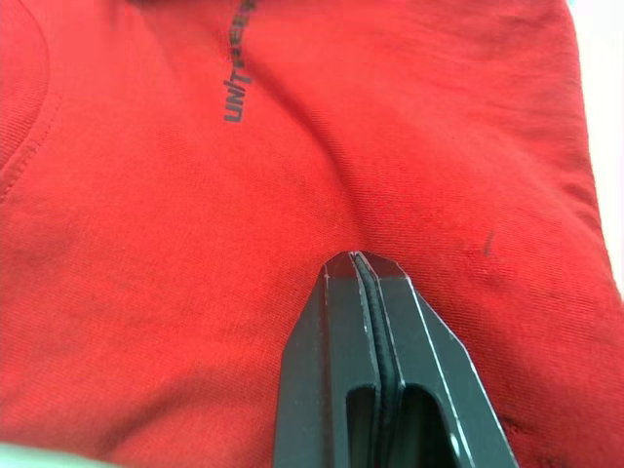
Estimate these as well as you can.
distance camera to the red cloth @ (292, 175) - 11.0 centimetres
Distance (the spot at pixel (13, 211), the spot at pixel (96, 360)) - 4.4 centimetres
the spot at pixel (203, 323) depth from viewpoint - 8.9 centimetres
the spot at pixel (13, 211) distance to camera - 9.3 centimetres
